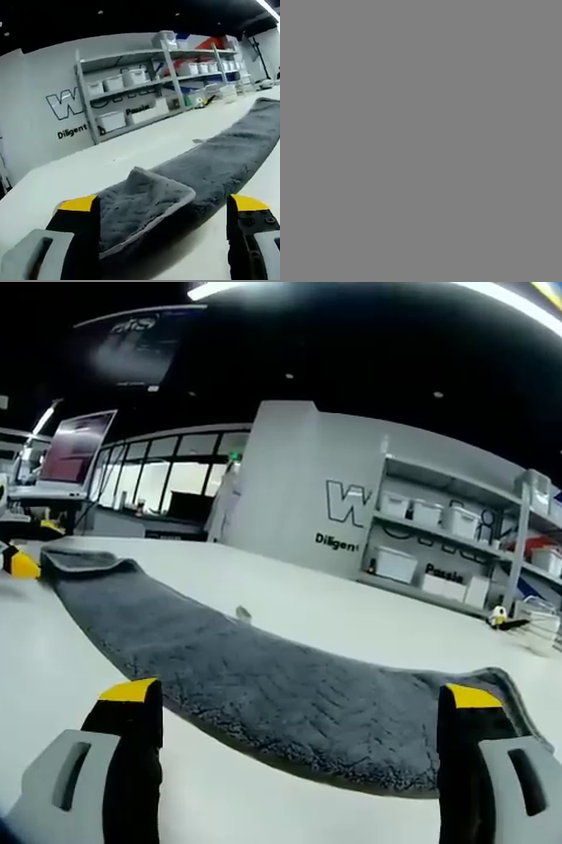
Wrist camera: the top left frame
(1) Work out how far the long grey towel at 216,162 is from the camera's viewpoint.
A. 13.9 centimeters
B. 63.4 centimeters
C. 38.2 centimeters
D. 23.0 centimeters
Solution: D
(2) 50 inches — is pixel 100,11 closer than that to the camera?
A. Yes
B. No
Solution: B
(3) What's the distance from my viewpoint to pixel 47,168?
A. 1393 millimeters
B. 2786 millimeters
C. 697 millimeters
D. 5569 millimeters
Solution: C
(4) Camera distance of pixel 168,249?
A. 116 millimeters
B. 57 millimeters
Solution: A
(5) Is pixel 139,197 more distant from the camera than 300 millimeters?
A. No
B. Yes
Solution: A
